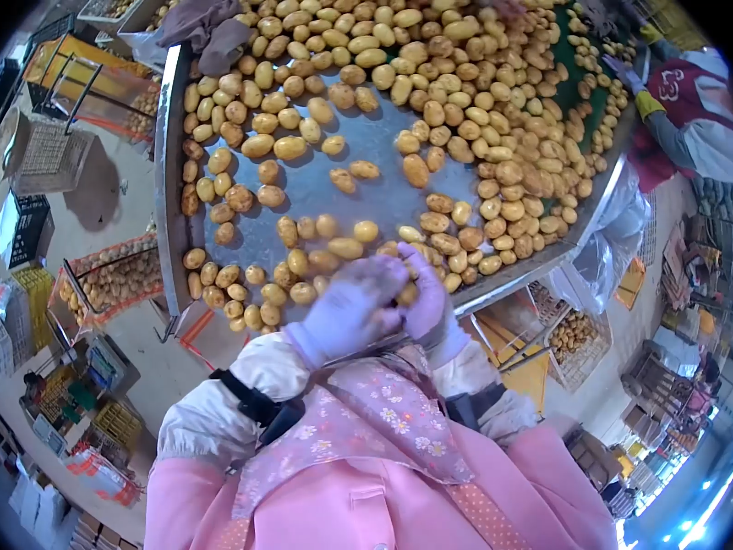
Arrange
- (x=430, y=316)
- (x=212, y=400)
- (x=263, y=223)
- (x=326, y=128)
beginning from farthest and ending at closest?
(x=263, y=223), (x=326, y=128), (x=430, y=316), (x=212, y=400)

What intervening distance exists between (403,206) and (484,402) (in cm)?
35.6

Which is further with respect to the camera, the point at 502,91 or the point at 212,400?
the point at 502,91

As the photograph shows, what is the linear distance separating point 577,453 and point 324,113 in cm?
341.1

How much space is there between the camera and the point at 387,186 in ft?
1.601

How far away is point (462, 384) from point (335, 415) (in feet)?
0.627

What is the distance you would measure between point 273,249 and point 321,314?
0.194m

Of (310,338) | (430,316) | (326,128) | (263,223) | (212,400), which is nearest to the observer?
(212,400)

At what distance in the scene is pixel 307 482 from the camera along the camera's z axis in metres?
0.185

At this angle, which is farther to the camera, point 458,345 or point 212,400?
point 458,345

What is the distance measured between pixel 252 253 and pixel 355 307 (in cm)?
24.6

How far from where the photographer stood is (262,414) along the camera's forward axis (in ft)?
0.974

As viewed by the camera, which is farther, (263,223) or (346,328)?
(263,223)

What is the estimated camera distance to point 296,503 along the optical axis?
163 millimetres

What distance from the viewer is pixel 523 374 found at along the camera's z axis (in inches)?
33.21

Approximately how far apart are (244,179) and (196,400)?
0.371m

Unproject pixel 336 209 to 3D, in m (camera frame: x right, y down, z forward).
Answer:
(-0.054, -0.118, 0.498)

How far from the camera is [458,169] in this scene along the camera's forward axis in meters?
0.495

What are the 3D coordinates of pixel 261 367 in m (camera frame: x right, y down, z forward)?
(-0.122, 0.106, 0.298)

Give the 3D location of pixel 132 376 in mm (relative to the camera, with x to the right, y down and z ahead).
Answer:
(-1553, 645, 1285)

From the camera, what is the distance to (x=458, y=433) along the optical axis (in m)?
0.240

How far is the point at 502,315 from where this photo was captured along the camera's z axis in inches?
48.81

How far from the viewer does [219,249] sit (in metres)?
0.481
